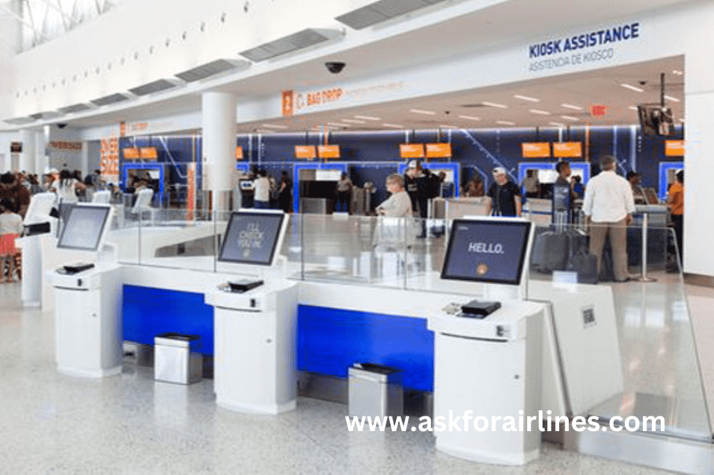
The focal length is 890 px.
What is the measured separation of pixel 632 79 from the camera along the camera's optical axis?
48.0 ft

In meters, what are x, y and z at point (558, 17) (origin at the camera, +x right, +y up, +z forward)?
(2.61, 2.85, 11.52)

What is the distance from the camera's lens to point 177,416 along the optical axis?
19.0ft

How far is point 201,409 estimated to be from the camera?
597cm

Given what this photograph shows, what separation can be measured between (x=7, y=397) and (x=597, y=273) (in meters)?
4.14

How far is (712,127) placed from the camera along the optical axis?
424 inches

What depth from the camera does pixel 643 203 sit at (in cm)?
1645

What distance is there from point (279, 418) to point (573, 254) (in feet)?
7.03

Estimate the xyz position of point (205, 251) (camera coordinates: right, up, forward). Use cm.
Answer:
(-136, -13, 801)

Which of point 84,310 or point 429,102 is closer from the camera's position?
point 84,310

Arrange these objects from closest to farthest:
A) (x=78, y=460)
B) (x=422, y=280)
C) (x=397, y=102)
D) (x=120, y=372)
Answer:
(x=78, y=460) → (x=422, y=280) → (x=120, y=372) → (x=397, y=102)

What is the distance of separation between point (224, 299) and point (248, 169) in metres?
29.8

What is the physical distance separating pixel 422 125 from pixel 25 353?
822 inches

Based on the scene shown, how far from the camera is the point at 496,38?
13.2 m

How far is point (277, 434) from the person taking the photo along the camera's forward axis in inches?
212

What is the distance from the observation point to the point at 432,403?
580 centimetres

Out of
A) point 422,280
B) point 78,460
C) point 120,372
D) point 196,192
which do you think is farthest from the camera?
point 196,192

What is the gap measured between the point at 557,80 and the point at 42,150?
29088 millimetres

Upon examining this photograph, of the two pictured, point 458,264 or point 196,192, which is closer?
point 458,264

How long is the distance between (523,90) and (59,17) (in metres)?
25.8

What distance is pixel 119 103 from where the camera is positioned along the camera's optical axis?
2645 centimetres

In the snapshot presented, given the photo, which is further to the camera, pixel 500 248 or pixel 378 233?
pixel 378 233

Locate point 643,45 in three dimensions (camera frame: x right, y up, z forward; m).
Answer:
(3.63, 2.43, 11.28)
